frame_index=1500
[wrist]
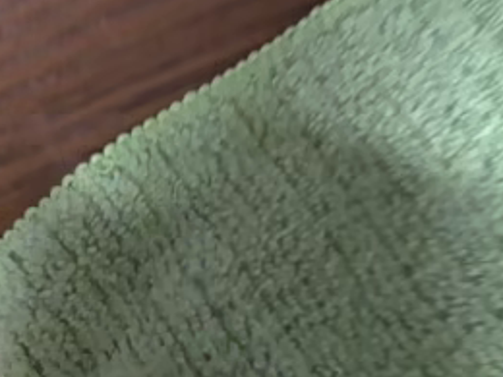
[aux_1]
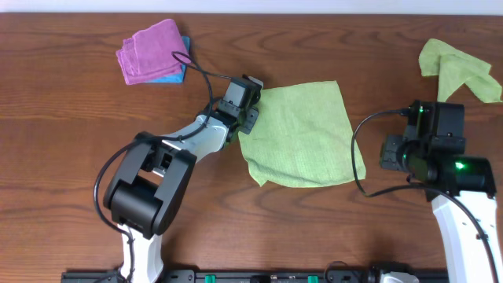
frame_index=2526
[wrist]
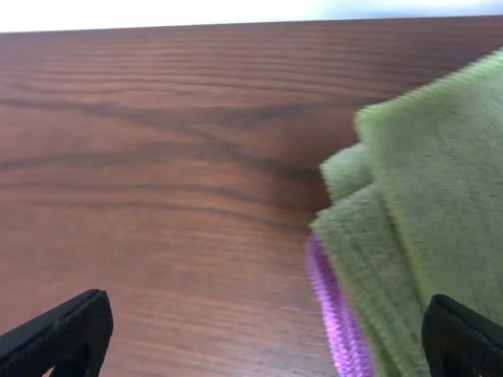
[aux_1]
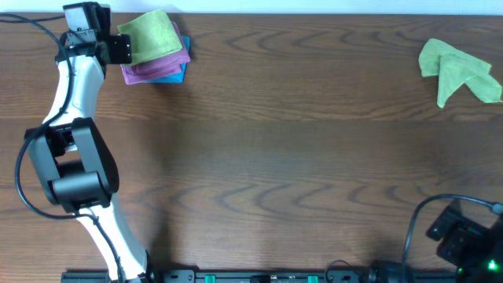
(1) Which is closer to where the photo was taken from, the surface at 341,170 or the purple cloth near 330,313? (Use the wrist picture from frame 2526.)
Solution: surface at 341,170
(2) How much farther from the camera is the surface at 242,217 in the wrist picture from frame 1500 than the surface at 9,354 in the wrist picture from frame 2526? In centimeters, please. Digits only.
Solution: 4.7
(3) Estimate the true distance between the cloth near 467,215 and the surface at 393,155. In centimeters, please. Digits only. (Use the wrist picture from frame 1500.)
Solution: 1.6
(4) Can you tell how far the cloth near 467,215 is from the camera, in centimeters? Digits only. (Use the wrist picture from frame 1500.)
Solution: 10.6
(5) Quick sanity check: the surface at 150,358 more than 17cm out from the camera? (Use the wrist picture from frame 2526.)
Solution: yes
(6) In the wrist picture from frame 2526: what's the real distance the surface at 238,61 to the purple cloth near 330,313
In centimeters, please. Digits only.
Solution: 20.4
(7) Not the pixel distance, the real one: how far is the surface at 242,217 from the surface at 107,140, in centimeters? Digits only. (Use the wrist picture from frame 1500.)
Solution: 2.9
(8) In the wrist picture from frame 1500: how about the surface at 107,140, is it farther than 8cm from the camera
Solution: yes
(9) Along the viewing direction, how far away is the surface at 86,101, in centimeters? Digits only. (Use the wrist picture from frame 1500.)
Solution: 11.7
